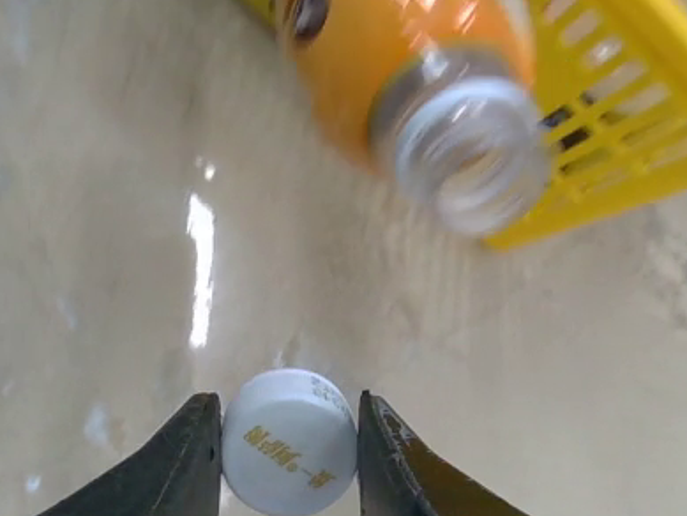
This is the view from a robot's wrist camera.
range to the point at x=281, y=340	45.3 centimetres
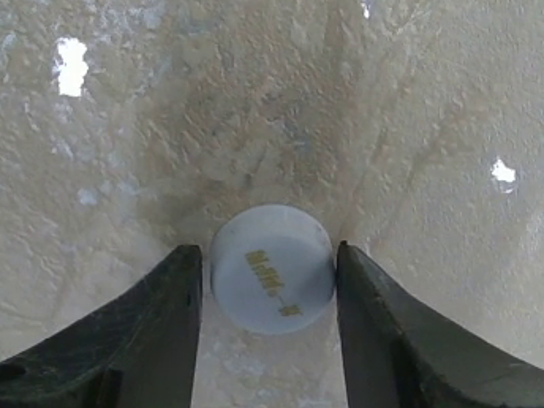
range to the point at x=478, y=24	13.1 centimetres
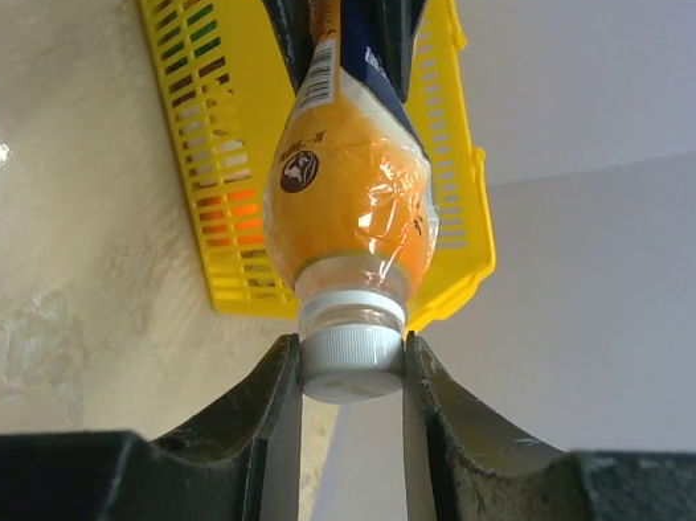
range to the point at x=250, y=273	52.4 centimetres
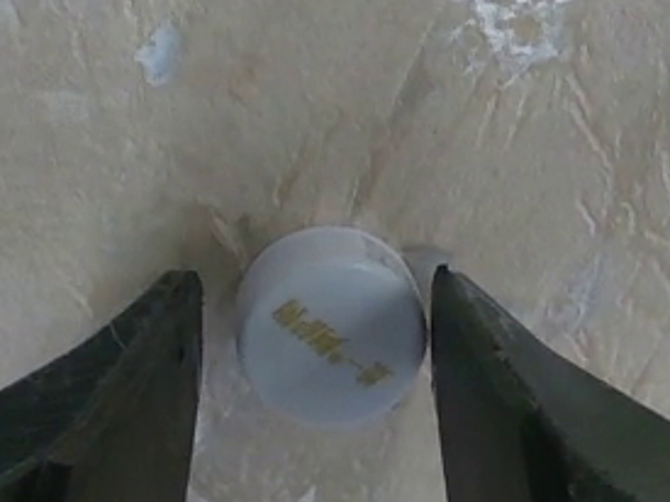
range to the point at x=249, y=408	16.4 centimetres
